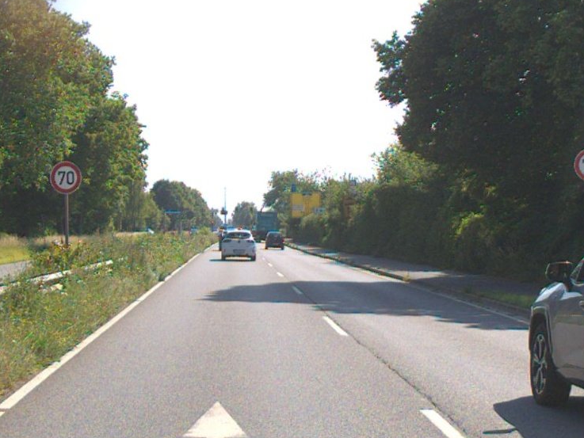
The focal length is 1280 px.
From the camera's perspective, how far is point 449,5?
37.9 m

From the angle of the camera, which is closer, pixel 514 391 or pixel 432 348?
pixel 514 391

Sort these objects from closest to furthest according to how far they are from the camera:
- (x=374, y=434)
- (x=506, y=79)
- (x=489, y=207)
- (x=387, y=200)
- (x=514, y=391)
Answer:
(x=374, y=434) → (x=514, y=391) → (x=506, y=79) → (x=489, y=207) → (x=387, y=200)

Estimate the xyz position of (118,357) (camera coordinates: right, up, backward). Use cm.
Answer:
(-210, -160, -1539)

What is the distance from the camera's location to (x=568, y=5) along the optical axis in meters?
34.6

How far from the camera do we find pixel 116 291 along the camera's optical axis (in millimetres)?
24332

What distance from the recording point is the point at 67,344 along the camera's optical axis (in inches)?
575

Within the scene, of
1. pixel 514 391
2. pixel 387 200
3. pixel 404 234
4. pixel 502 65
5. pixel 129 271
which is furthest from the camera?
pixel 387 200

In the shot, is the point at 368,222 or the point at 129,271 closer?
the point at 129,271

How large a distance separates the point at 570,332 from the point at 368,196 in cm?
6687

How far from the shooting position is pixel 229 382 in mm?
13159

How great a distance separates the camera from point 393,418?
1054 cm

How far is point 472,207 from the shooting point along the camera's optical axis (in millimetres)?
51023

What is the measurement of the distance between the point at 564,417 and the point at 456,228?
38.7 m

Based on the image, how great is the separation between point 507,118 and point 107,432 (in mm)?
30547

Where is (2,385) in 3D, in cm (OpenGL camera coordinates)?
(-265, -146, -1169)

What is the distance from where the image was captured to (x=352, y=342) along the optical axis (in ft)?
58.4

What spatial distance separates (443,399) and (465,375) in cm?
227

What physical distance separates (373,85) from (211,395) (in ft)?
99.9

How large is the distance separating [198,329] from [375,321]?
12.7 ft

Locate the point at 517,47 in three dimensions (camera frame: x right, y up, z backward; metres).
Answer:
(6.22, 4.52, -35.48)

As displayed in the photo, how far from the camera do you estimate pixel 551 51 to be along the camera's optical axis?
123 feet
